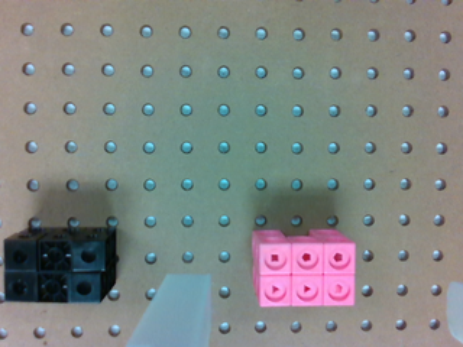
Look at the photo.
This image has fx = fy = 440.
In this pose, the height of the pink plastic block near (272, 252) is 4 centimeters.
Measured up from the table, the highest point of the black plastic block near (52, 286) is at 4 centimeters.
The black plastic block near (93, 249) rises 4 centimeters from the table.
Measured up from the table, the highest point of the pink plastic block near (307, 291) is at 4 centimeters.
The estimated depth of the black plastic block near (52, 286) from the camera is 27 centimeters.
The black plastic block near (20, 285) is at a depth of 27 centimeters.
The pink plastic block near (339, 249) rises 4 centimeters from the table.
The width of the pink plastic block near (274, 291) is 2 centimeters.
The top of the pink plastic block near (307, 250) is 4 centimeters above the table.
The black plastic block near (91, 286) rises 4 centimeters from the table.
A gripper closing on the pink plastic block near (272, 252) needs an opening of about 2 centimeters.
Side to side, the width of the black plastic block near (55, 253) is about 2 centimeters.
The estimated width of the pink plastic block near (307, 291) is 2 centimeters.
